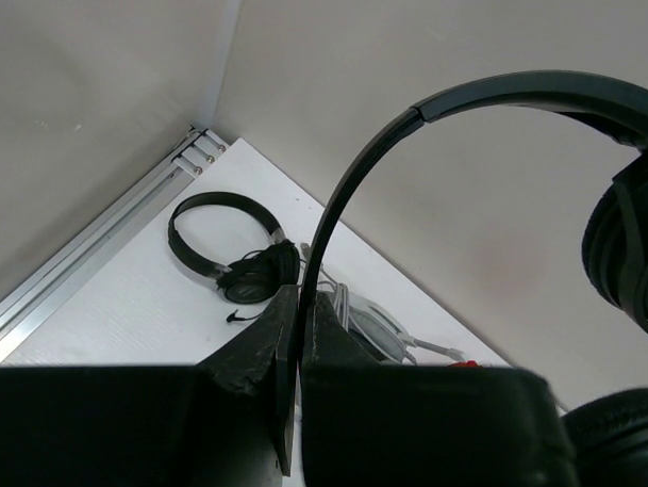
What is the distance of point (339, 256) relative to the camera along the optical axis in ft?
2.184

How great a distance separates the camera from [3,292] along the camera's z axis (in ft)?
1.494

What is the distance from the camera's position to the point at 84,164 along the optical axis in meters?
0.439

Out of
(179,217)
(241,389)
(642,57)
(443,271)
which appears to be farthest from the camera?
(443,271)

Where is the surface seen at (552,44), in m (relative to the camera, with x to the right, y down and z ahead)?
(0.204, -0.177, 0.374)

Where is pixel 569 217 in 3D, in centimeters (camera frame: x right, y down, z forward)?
(28.6, -3.0, 48.5)

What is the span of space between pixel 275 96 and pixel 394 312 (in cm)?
37.4

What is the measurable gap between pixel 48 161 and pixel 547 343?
70.7cm

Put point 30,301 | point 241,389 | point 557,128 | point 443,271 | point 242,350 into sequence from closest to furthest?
1. point 241,389
2. point 242,350
3. point 557,128
4. point 30,301
5. point 443,271

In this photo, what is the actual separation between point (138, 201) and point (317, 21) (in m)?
0.329

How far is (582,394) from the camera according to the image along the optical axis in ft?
2.310

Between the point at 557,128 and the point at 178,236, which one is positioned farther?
the point at 178,236

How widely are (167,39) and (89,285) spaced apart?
0.289 metres

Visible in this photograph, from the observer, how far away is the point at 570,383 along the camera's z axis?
69.6 centimetres

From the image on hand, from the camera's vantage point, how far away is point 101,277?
19.53 inches

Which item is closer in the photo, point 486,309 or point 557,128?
point 557,128

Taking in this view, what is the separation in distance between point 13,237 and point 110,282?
0.382 ft

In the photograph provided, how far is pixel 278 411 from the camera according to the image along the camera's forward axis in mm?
79

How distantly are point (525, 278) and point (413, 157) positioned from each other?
237 millimetres

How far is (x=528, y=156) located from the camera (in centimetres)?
45.8

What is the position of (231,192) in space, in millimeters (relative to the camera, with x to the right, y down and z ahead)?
(-132, -72, 595)

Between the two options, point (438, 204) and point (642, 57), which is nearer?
point (642, 57)

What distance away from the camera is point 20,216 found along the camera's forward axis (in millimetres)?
396
